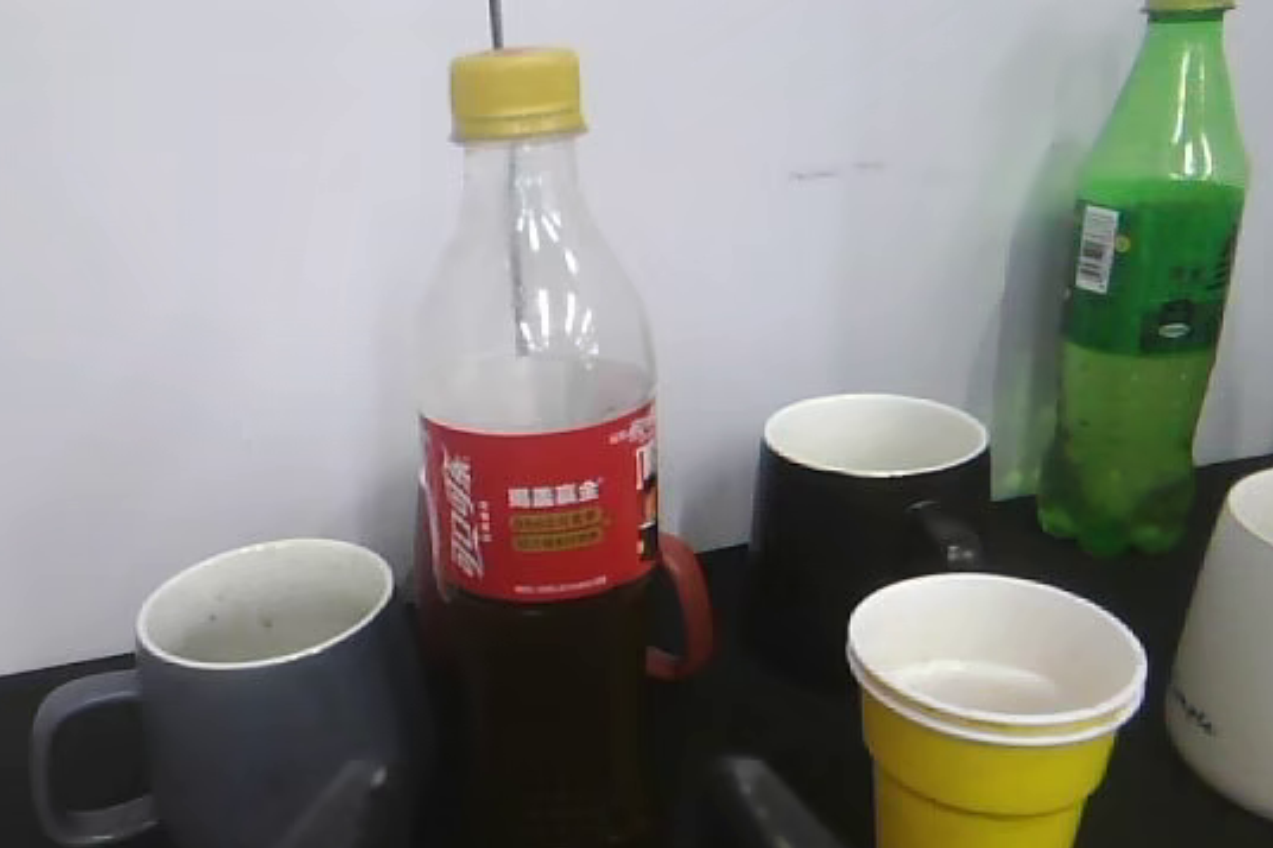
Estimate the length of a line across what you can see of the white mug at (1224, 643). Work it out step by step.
Real size: about 8.9 cm
Opposite edges: (1224, 507), (1224, 794)
Size in the image = 794 - 507 = 287 px
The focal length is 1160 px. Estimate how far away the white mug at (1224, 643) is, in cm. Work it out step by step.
Depth = focal length * real size / size in the image = 1160 * 8.9 / 287 = 36.0 cm
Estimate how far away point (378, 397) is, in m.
0.475
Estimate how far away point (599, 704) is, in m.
0.297
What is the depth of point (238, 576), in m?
0.370
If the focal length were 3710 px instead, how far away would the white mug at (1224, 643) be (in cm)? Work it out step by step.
Depth = focal length * real size / size in the image = 3710 * 8.9 / 287 = 115.0 cm
